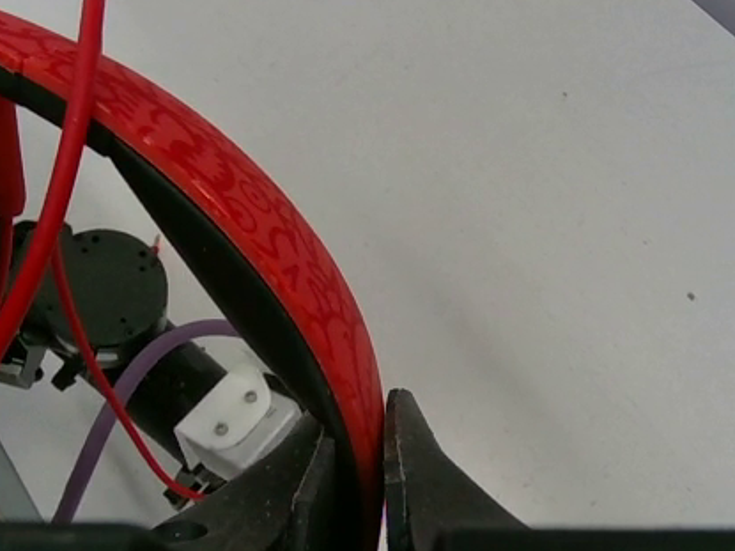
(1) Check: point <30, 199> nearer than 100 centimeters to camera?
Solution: yes
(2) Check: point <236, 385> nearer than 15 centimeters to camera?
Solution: no
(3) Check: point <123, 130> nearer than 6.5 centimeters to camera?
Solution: no
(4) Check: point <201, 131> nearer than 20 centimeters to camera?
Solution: yes
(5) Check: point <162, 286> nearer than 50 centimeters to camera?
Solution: yes
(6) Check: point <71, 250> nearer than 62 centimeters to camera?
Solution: yes
